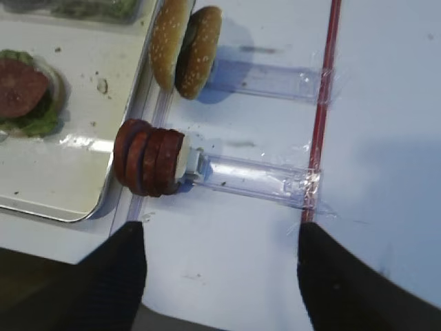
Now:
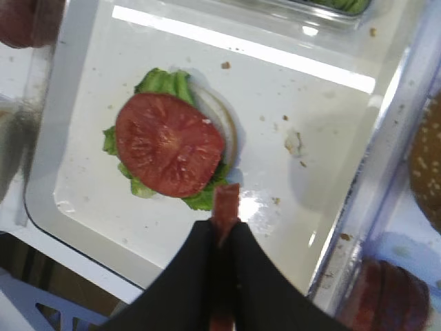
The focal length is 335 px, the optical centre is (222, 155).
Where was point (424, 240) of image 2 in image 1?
[184, 127]
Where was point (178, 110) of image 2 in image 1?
[17, 64]
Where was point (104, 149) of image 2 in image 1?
out of view
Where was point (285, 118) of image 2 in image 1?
[97, 73]
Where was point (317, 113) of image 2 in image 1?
[115, 67]
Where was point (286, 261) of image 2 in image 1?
[102, 164]
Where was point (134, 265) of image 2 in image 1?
out of view
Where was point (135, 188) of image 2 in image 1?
out of view
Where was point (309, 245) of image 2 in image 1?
hidden
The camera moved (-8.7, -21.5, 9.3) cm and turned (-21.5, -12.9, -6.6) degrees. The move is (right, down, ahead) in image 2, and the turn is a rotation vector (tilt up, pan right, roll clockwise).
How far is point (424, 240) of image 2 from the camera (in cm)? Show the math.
In image 1: (184, 127)
Lens distortion: small
Without the rotation = (184, 127) rotated by (21.5, 12.9, 6.6) degrees = (272, -11)
Disparity in y = -11 - 240 = -251 px
Pixels from centre = -11 - 155 = -166 px
Depth = (focal length * move down - pixels from centre * move ahead) / disparity = (335 * (-21.5) - (-166) * 9.3) / (-251) = (-7202.5 - (-1543.8)) / (-251) = -5658.7 / (-251) = 22.5 cm
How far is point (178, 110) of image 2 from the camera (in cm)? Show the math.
In image 1: (17, 64)
Lens distortion: small
Without the rotation = (17, 64) rotated by (21.5, 12.9, 6.6) degrees = (101, -97)
Disparity in y = -97 - 110 = -207 px
Pixels from centre = -97 - 155 = -252 px
Depth = (focal length * move down - pixels from centre * move ahead) / disparity = (335 * (-21.5) - (-252) * 9.3) / (-207) = (-7202.5 - (-2343.6)) / (-207) = -4858.9 / (-207) = 23.5 cm
